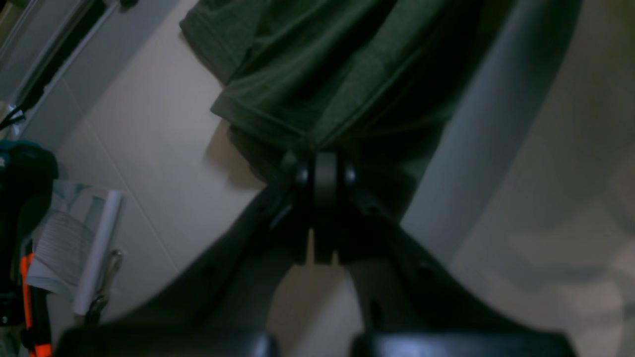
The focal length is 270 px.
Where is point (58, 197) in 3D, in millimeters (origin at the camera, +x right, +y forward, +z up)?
(-307, 309, -19)

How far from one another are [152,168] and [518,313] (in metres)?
0.324

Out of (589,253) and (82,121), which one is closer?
(589,253)

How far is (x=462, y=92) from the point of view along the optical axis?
0.597 feet

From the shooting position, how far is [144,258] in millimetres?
257

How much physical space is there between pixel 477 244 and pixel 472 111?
0.089 m

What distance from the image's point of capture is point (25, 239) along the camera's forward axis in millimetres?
309

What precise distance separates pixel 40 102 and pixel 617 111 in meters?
0.601

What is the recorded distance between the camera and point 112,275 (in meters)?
0.266

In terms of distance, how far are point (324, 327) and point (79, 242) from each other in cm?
28.0

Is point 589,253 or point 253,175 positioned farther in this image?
point 253,175

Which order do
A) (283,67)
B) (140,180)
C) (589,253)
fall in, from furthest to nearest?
(140,180) > (283,67) > (589,253)

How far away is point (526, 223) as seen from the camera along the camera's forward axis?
0.165 metres

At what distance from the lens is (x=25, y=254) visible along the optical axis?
305 mm

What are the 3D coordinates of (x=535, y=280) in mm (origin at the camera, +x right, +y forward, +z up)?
(127, 159, -59)

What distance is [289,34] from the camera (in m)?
0.216

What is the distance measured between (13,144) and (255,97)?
0.301m

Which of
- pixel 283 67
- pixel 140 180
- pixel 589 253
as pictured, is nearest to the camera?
pixel 589 253

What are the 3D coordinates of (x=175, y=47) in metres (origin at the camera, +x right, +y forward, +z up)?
(-0.159, 0.290, 0.145)

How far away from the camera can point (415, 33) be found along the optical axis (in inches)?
6.78

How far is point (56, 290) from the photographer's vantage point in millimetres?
287

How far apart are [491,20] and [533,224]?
5.61 inches
